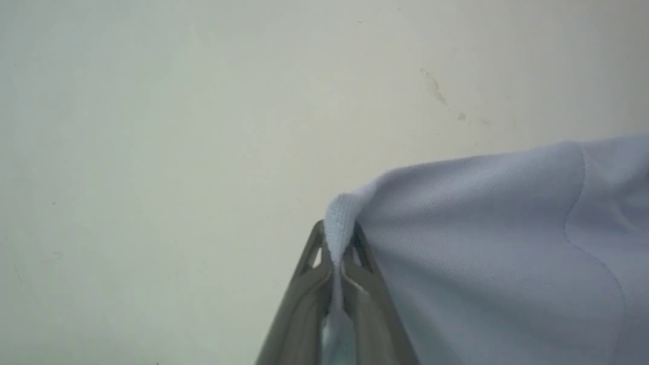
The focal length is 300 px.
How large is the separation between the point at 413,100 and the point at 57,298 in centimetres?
91.7

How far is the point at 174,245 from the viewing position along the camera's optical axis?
665mm

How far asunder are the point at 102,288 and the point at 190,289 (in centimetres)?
21.1

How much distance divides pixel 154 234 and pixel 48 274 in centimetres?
28.9

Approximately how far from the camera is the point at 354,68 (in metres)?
0.617

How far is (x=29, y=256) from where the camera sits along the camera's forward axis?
71.0 centimetres

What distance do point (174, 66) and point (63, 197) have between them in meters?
0.391

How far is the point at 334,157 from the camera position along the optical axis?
622 mm

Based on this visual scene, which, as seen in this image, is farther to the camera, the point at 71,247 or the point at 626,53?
the point at 71,247

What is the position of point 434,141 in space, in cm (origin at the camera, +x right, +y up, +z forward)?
(22.4, 8.3, 60.0)

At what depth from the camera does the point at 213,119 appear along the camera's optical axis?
25.55 inches

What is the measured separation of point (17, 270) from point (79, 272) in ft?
0.563

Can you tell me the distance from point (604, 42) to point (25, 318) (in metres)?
1.436

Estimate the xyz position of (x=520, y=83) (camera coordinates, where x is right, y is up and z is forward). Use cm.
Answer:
(40.0, 20.3, 58.0)

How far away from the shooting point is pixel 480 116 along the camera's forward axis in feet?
1.940

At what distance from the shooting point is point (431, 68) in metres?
0.601

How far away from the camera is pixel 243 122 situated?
0.641m

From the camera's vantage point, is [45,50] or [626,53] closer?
[626,53]

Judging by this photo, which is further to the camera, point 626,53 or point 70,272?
point 70,272

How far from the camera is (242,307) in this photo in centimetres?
64.7

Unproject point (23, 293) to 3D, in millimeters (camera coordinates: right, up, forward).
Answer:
(-714, -262, 719)
